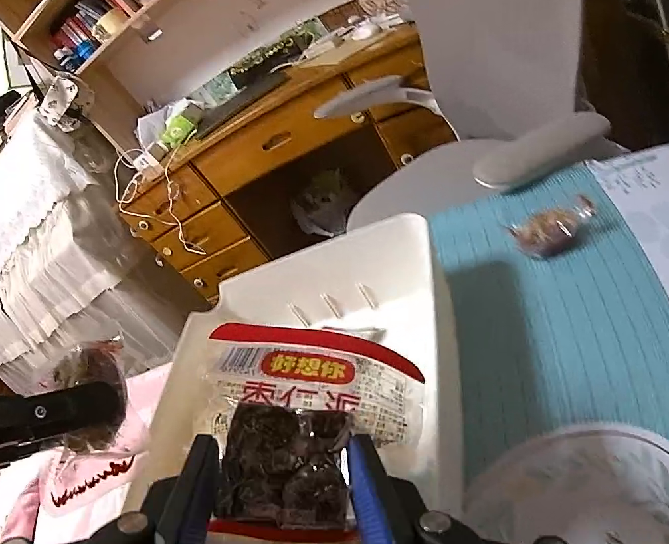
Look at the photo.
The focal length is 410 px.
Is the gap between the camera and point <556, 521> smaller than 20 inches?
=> Yes.
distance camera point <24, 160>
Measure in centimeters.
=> 113
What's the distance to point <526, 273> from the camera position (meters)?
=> 0.33
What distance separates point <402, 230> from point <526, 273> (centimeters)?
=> 12
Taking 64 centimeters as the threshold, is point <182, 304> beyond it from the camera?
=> Yes.
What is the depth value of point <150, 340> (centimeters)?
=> 144
